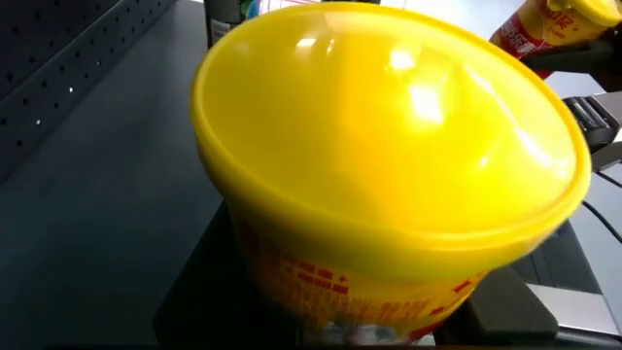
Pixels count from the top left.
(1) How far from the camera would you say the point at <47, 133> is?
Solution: 11.6 in
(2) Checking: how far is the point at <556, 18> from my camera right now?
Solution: 10.6 in
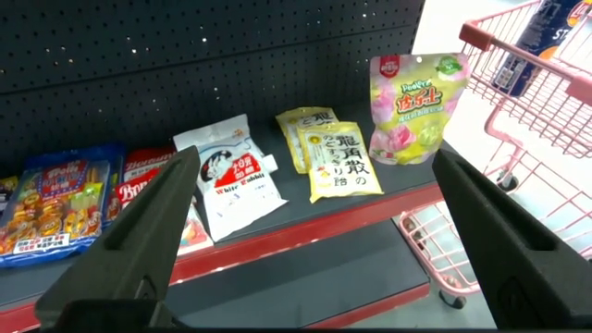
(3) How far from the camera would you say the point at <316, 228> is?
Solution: 20.5 in
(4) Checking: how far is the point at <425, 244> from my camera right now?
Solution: 37.1 in
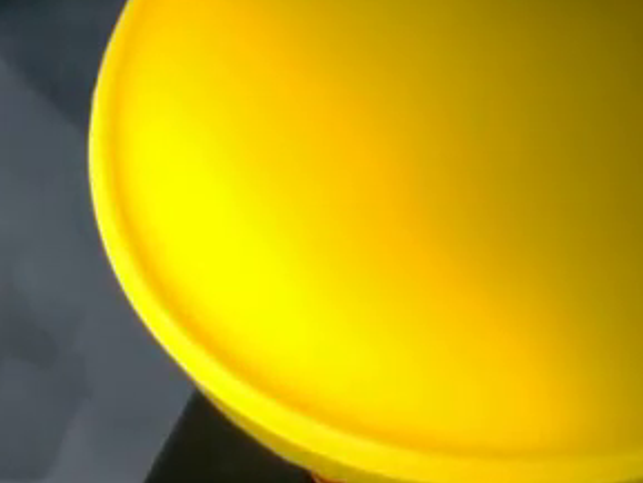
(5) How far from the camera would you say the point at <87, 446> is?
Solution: 10.7 in
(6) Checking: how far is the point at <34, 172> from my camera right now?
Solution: 13.3 in
